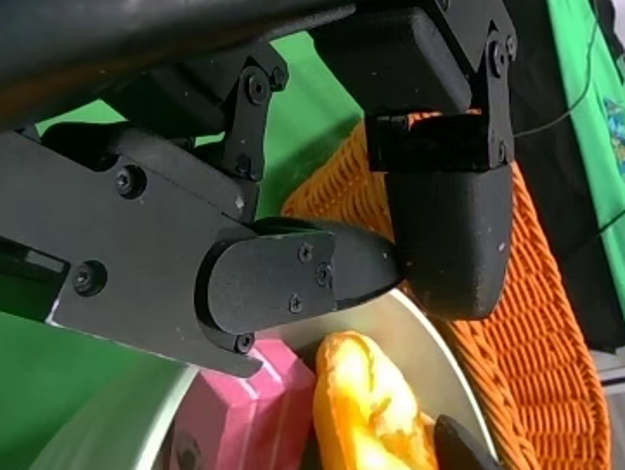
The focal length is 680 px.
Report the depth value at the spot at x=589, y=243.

93.5 cm

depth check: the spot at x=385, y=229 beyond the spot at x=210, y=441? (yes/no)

yes

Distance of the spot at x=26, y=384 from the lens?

23.0 cm

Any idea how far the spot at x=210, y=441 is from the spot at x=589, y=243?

85.2 cm

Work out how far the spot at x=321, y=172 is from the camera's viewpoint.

34.7 cm

